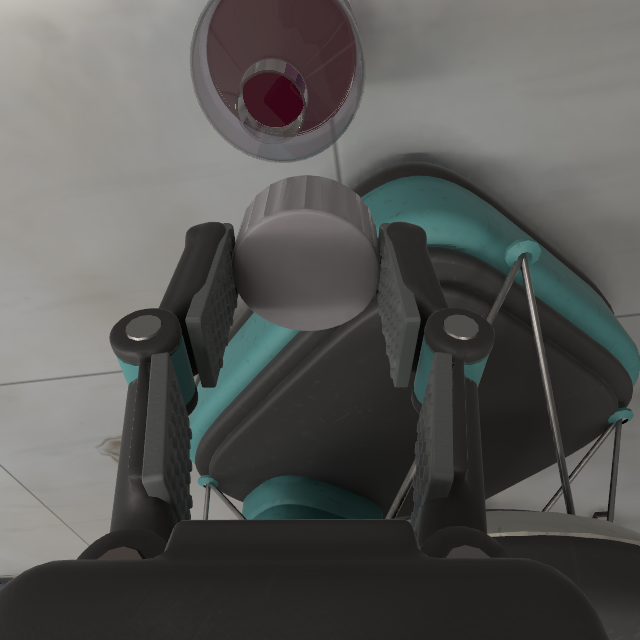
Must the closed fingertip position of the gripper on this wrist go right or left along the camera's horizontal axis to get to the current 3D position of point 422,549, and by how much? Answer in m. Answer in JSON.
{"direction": "right", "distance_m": 0.019}

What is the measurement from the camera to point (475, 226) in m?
0.41

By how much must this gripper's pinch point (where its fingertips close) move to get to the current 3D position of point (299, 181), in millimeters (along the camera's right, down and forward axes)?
(-2, -30, 2)

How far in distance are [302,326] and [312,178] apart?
0.05 meters

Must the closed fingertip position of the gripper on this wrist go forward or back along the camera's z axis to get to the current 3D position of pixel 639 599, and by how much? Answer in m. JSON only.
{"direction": "forward", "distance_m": 0.091}

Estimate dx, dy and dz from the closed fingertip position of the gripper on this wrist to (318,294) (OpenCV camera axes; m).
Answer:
(0.004, 0.003, 0.006)

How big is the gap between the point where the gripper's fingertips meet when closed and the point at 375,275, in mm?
20

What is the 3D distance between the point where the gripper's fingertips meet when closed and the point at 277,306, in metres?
0.01

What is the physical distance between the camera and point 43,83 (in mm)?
455

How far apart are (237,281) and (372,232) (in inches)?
1.67

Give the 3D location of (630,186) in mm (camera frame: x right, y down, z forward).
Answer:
(351, -151, 528)

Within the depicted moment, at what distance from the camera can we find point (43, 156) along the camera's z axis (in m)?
0.50

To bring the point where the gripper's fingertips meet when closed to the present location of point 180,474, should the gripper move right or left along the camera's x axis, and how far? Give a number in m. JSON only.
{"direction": "left", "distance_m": 0.023}

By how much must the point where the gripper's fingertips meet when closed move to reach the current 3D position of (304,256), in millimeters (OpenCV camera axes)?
(0, -7, -3)

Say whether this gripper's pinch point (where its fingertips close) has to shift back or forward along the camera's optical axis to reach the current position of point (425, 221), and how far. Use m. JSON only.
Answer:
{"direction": "forward", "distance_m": 0.270}

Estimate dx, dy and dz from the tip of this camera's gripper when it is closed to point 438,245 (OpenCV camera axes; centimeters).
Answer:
(10.9, -5.5, 27.7)

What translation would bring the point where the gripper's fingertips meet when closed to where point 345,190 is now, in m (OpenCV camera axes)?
(0.012, -0.028, 0.003)

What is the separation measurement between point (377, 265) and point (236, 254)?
0.04 metres

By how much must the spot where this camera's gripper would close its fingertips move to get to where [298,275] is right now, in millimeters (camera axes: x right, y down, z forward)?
(-2, -2, 2)

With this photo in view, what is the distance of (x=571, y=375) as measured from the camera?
469mm
